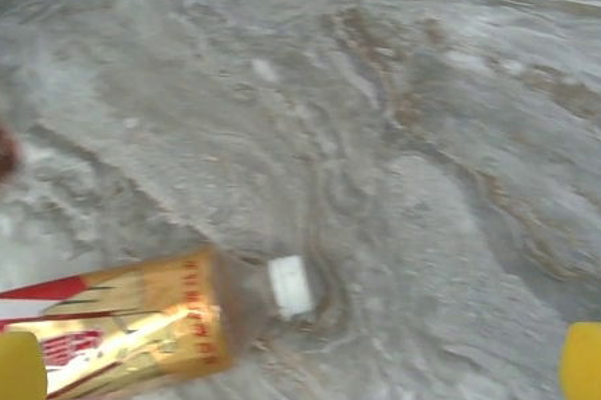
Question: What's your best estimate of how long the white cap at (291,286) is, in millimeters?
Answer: 30 mm

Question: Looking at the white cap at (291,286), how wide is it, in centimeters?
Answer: 1.9 cm

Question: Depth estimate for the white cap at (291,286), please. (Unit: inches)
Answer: 10.4 in

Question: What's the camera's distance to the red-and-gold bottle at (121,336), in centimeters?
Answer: 24.7 cm

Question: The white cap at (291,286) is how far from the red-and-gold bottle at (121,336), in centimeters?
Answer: 8.4 cm

